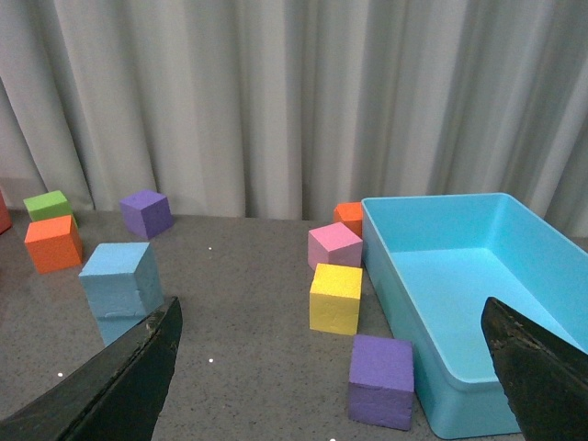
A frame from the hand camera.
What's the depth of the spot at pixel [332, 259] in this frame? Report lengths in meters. Around 0.510 m.
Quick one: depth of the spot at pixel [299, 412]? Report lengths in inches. Approximately 14.4 in.
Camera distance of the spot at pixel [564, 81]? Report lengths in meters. Around 0.581 m.
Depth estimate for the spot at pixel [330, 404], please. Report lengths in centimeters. Looks like 37.1 cm.
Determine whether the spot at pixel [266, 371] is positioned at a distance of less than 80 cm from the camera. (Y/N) Y
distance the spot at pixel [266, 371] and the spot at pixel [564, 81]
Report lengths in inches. 24.9 in or so.
